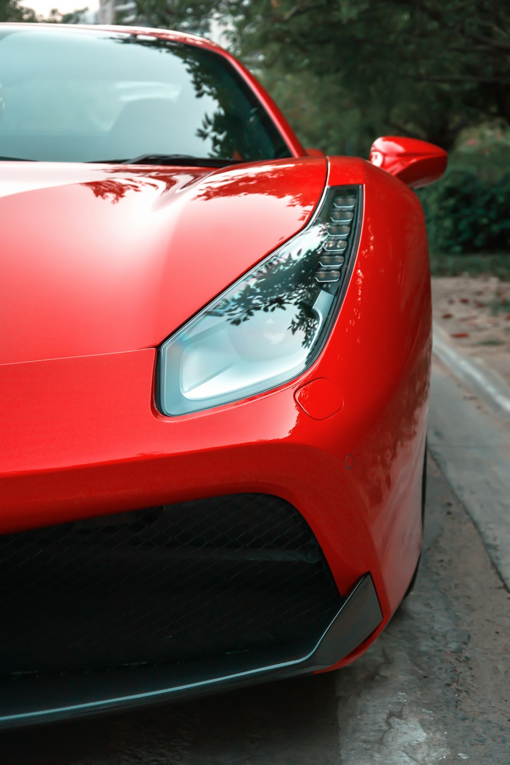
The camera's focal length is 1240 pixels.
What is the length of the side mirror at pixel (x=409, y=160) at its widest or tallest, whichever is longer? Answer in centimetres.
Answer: about 24.3 centimetres
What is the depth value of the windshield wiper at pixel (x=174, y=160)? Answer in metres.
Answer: about 3.741 metres
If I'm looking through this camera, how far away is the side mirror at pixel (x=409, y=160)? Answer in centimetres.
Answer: about 384.5 centimetres
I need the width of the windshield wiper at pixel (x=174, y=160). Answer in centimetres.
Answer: about 2.8 centimetres
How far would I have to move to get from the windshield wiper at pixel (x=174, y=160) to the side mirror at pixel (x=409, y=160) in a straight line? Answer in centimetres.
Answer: about 73.4 centimetres
